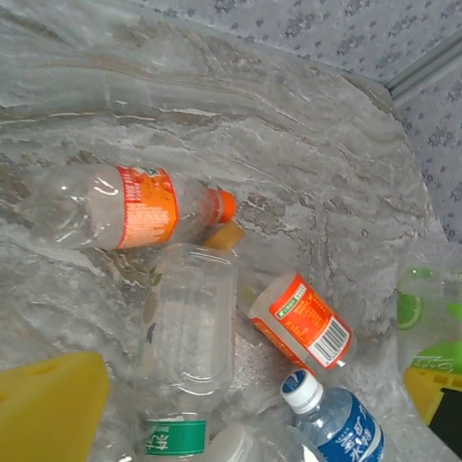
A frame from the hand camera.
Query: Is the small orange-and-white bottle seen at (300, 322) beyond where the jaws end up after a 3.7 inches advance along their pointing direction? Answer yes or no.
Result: yes
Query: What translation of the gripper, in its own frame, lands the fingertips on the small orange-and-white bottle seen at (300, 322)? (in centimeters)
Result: It's 0.9 centimeters to the right, 12.9 centimeters down and 17.9 centimeters forward in the gripper's frame.
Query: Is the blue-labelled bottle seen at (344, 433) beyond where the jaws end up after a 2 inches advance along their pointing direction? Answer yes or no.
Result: yes
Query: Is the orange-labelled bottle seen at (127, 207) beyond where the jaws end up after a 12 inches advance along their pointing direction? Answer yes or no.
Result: no
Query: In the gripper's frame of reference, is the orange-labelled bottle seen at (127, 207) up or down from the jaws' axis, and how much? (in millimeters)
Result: In the gripper's own frame, the vertical correction needed to align with the orange-labelled bottle seen at (127, 207) is 21 millimeters down.
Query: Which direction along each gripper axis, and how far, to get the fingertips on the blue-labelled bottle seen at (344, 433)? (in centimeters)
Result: In the end effector's own frame, reaching the blue-labelled bottle seen at (344, 433) takes a move of 4.3 centimeters to the right, 19.9 centimeters down and 12.9 centimeters forward.
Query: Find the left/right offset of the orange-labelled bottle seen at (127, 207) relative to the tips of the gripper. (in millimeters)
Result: Roughly 108 millimeters to the left.
